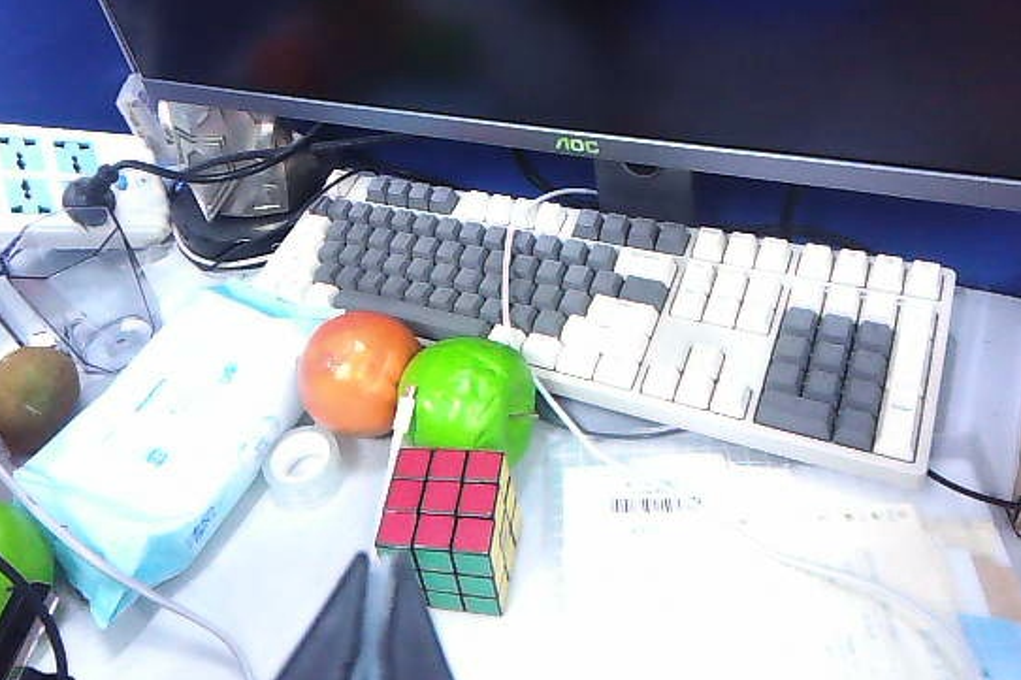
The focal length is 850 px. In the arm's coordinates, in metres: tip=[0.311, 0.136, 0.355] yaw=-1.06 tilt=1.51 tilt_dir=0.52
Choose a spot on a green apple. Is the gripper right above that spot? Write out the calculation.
Green apple: at (475, 390)
Going straight down, the gripper lands: below the picture
Error right in the picture ≈ -0.031 m
Error up in the picture ≈ 0.272 m
Picture right, in the arm's axes = (cos(yaw), sin(yaw)) = (cos(-1.06), sin(-1.06)) = (0.489, -0.872)
Picture up, in the arm's axes = (-sin(yaw), cos(yaw)) = (0.872, 0.489)
Move = error right × picture right + error up × picture up = -0.031 × (0.489, -0.872) + 0.272 × (0.872, 0.489) = (0.222, 0.160) m
Goal = tip + move = (0.311, 0.136) + (0.222, 0.160) = (0.533, 0.296) m
Length of the move = √(0.222² + 0.160²) = 0.274 m
Lined up (within 0.02 m)? 0.274 ≥ 0.02, so no
